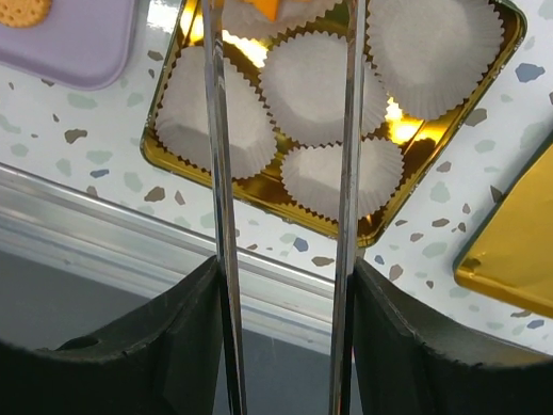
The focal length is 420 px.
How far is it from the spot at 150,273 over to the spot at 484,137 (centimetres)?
Just about 30.1 cm.

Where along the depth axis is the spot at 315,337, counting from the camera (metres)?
Somewhere near 0.415 m.

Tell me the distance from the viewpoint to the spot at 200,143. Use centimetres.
Depth: 29.9 cm.

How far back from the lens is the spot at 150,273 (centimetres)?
Roughly 38.6 cm from the viewpoint.

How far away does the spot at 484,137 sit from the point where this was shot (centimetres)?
About 29.8 cm.

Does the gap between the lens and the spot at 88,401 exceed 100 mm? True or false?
False.

